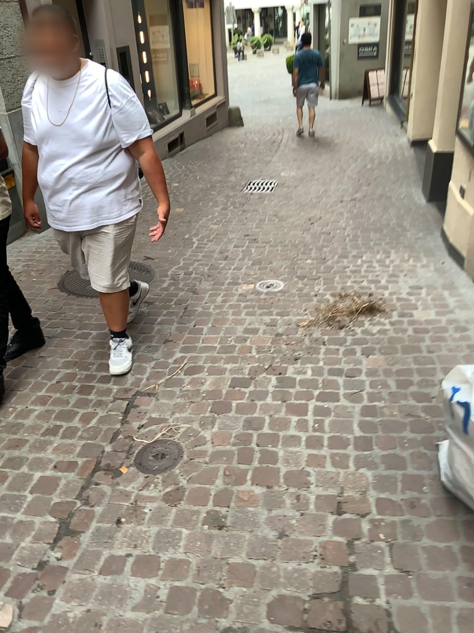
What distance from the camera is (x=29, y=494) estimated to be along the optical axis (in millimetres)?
2055

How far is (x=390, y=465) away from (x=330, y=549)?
1.45 ft

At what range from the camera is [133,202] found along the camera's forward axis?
8.40ft

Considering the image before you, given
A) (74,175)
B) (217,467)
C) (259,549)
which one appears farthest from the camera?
(74,175)

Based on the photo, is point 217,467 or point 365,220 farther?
point 365,220

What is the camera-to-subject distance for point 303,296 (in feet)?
11.2

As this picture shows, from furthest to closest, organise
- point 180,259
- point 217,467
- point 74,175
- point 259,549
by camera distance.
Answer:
point 180,259 > point 74,175 > point 217,467 > point 259,549

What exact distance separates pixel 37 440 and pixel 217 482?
0.88 metres

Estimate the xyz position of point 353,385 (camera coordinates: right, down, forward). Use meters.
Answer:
(0.55, 0.36, 2.46)

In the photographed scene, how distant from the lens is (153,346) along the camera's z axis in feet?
9.92

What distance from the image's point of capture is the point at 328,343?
112 inches

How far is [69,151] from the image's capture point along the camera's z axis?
235cm

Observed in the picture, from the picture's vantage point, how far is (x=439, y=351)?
263 centimetres

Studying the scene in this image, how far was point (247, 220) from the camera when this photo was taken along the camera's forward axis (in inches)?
196

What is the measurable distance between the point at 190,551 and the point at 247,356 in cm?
122

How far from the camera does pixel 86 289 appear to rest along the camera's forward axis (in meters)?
3.81

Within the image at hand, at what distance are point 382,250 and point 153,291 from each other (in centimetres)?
177

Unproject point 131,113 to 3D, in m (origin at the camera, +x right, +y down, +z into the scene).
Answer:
(-0.47, -0.87, 2.34)

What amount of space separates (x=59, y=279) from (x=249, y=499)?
2.65 m

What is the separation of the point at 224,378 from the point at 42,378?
3.22ft

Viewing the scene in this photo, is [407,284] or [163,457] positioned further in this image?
[407,284]

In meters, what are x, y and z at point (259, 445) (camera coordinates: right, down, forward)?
(0.10, 0.57, 2.18)

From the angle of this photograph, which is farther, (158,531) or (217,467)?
(217,467)
